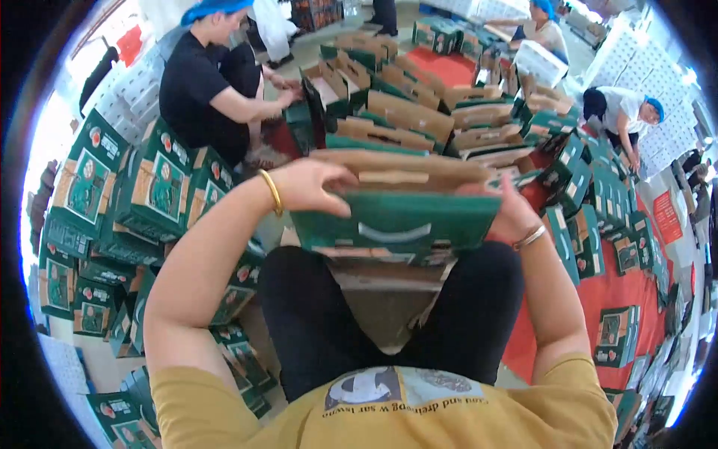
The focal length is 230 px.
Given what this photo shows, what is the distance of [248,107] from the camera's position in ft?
1.913

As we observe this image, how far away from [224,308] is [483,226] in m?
0.681

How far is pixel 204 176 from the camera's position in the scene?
1.920 feet

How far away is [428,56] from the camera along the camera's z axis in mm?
1346

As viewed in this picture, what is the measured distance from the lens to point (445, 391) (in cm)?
21.1

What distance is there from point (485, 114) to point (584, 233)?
677 mm

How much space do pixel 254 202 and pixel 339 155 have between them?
13.7cm

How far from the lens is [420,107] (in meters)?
0.767

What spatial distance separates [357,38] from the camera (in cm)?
84.4

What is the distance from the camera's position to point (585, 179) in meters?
0.741

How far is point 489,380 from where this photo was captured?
37.4 cm

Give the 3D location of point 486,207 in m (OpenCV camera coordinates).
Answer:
(0.171, -0.032, 0.331)

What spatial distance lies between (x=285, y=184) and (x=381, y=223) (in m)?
0.154

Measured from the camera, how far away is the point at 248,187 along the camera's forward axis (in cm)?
23.9

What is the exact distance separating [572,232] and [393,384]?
101.4cm

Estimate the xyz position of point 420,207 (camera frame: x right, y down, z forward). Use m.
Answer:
(0.064, -0.031, 0.340)

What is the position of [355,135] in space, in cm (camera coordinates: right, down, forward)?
(-6.7, -29.9, 69.7)

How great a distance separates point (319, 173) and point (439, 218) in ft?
0.622
